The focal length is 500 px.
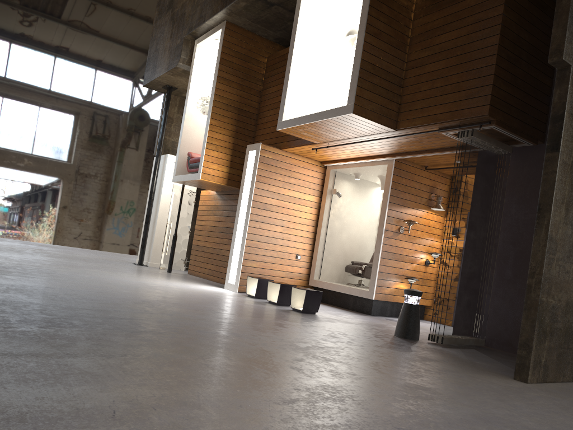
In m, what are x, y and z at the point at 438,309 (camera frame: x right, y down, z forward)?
(2.10, 0.97, 6.85)

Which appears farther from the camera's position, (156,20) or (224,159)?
(156,20)

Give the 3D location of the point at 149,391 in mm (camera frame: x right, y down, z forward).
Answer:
(-775, 853, 2795)

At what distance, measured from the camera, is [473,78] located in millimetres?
6666

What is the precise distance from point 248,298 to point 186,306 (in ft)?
8.36

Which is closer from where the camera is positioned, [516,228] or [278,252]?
[516,228]

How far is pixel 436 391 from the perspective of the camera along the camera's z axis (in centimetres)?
393

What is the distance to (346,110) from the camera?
728cm

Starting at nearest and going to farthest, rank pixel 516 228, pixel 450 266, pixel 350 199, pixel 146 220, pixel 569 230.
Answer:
pixel 569 230 → pixel 450 266 → pixel 516 228 → pixel 350 199 → pixel 146 220

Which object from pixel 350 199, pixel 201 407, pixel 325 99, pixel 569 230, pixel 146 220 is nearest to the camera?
pixel 201 407

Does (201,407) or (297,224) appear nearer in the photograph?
(201,407)

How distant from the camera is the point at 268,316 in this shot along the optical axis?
7.02 m

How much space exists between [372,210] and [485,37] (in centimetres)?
554

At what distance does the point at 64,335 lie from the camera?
151 inches

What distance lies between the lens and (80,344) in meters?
3.62

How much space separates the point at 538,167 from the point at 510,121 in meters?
1.00

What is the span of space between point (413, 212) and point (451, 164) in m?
1.17

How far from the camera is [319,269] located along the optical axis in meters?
10.9

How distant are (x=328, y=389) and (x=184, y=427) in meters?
1.36

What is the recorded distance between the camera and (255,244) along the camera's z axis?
10183mm

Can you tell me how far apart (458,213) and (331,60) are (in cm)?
411

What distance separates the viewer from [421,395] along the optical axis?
12.2 feet

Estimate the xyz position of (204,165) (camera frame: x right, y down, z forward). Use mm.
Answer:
(-1772, -1606, 10713)
